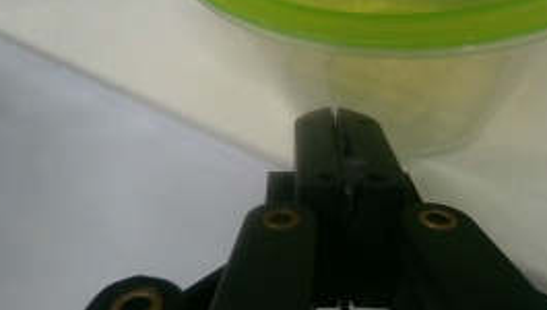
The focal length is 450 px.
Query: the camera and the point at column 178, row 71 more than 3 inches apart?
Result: Yep.
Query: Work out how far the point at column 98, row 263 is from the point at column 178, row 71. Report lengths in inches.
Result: Roughly 2.8 inches.
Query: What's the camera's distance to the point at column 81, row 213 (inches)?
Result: Roughly 6.2 inches.
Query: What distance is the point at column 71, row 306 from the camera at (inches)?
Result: Roughly 5.5 inches.
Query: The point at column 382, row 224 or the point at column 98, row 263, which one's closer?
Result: The point at column 382, row 224.
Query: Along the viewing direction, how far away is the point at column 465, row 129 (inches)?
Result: Roughly 4.9 inches.
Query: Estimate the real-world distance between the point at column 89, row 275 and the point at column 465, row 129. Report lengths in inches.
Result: Roughly 4.8 inches.
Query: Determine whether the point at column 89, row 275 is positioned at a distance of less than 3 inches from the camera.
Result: Nope.
